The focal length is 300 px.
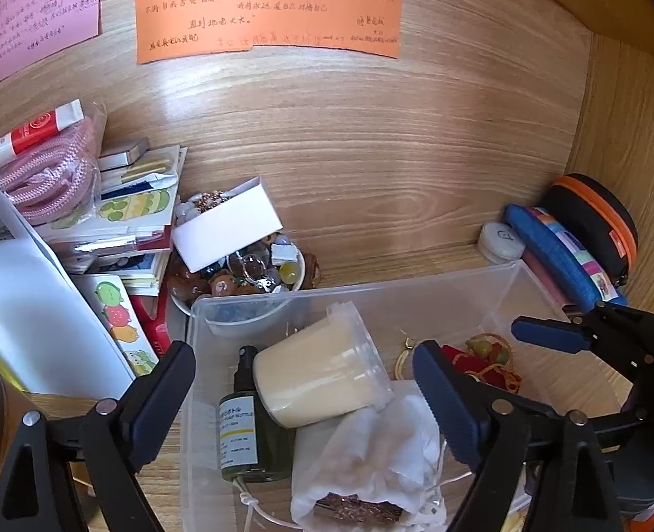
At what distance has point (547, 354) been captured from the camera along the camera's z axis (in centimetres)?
23.5

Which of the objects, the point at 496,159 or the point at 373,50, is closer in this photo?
the point at 373,50

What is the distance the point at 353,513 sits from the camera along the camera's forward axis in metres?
0.110

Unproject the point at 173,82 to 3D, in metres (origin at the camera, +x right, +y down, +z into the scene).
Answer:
(-0.112, -0.138, 0.172)

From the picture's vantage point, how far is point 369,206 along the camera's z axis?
0.294 m

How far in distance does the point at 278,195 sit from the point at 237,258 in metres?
0.080

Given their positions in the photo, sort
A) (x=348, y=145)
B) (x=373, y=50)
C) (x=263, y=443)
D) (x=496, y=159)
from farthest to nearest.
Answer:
(x=496, y=159) > (x=348, y=145) > (x=373, y=50) > (x=263, y=443)

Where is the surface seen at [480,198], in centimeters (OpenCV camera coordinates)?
(19.1, -8.1, 32.9)

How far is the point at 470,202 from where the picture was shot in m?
0.328

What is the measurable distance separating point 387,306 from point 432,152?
17.0cm

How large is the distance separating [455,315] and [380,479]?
166mm

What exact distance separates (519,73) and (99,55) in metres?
0.401

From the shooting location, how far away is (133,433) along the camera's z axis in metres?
0.059

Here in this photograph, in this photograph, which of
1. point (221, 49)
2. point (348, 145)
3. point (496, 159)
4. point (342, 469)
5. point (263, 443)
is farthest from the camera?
point (496, 159)

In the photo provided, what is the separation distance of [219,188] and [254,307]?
118 millimetres

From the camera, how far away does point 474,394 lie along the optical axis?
77mm

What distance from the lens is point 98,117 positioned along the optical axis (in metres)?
0.137

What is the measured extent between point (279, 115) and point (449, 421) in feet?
0.751

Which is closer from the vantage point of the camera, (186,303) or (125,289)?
(125,289)

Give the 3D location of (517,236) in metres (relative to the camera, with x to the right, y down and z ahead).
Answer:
(0.251, -0.037, 0.335)

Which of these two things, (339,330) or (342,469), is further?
(339,330)

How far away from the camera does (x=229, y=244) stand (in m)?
0.192

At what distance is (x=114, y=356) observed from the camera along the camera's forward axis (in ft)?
0.514
